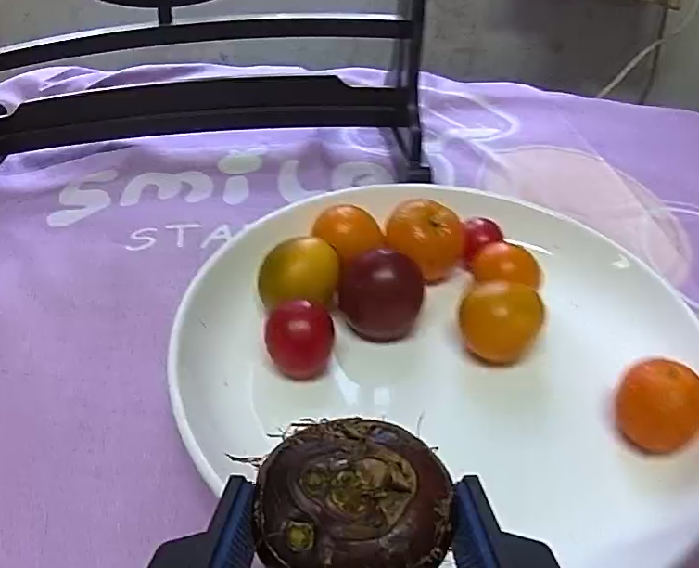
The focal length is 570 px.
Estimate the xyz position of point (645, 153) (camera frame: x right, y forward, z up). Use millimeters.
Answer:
(262, 452, 123)

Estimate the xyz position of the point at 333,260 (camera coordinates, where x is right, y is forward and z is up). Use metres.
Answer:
(-0.008, 0.266, 0.011)

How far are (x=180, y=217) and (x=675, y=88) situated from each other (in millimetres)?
1117

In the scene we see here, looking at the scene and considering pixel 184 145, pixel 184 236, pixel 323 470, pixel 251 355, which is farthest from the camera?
pixel 184 145

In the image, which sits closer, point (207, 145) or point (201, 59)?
point (207, 145)

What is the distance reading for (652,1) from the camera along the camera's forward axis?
0.782 metres

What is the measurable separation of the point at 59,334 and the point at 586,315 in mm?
278

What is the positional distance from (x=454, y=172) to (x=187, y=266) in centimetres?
21.0

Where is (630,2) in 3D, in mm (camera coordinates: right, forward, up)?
(539, 920, 565)

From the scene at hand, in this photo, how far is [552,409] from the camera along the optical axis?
24.4 centimetres

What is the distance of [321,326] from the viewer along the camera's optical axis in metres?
0.239

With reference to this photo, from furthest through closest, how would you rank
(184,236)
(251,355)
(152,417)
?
1. (184,236)
2. (251,355)
3. (152,417)

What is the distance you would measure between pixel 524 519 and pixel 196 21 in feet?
1.155

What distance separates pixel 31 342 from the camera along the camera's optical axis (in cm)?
25.6

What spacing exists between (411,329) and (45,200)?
27.3 centimetres

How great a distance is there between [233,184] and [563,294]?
0.725 feet

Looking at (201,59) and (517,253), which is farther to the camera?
(201,59)

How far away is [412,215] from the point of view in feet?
0.962

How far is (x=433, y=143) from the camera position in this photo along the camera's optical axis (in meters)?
0.445

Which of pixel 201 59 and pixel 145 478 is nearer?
pixel 145 478

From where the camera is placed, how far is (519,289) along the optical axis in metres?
0.253

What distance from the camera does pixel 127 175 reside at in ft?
1.249

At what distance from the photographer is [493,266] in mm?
277
